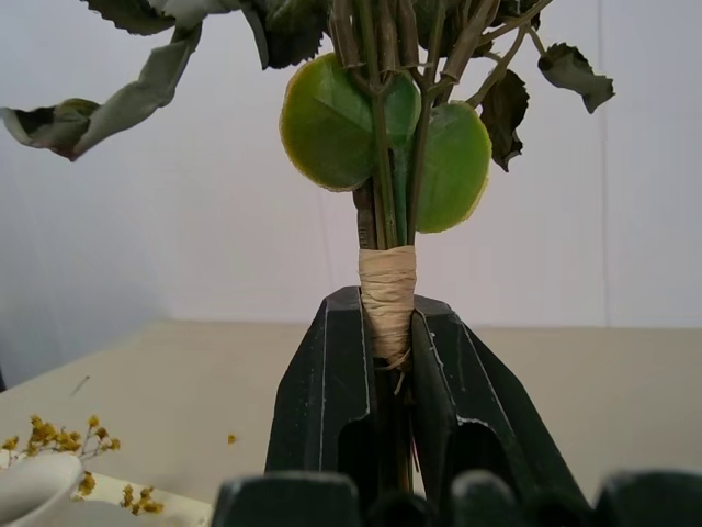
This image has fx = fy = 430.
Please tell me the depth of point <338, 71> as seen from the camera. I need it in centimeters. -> 8.0
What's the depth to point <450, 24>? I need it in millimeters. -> 85
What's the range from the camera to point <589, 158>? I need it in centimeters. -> 49.9
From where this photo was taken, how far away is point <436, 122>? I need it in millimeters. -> 85
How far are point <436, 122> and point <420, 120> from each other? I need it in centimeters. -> 0.4
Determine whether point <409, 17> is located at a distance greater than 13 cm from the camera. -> No
